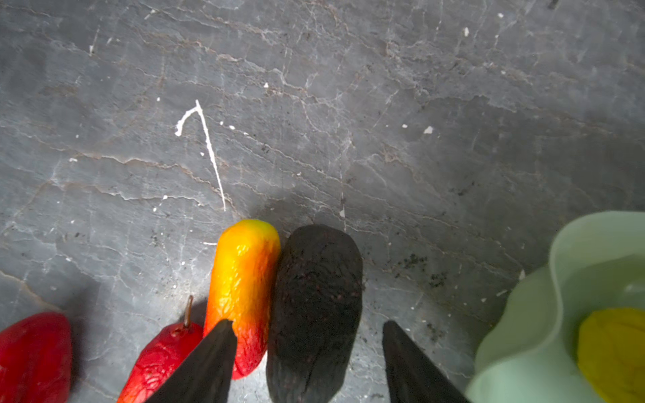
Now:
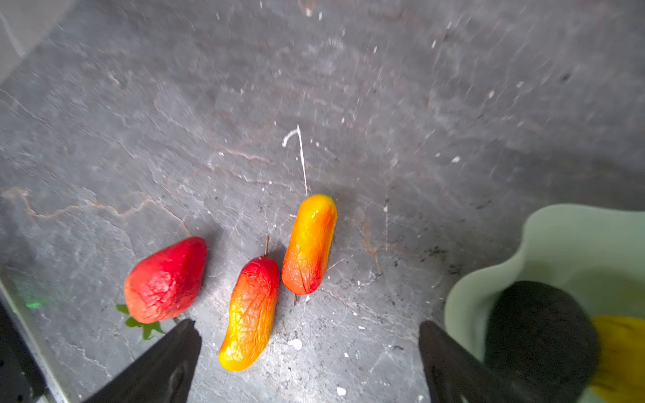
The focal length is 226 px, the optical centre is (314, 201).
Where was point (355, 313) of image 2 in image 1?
hidden
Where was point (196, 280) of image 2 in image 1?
[55, 382]
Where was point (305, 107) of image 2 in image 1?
[205, 69]
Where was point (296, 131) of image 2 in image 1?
[195, 109]
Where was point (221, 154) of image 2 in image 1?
[72, 161]
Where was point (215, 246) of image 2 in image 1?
[89, 311]
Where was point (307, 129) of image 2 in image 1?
[212, 104]
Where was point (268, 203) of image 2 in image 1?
[166, 230]
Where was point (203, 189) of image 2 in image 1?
[50, 223]
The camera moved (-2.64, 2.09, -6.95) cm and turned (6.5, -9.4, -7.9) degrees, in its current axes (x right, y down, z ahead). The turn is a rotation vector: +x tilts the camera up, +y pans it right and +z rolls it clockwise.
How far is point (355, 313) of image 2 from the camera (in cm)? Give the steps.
In image 1: hidden, so can't triangulate
Depth by eye ≈ 20.2 cm
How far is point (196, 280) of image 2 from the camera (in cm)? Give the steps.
In image 1: (55, 382)
Lens distortion: small, but non-square pixels can throw off triangulation
Depth by eye ≈ 20.5 cm
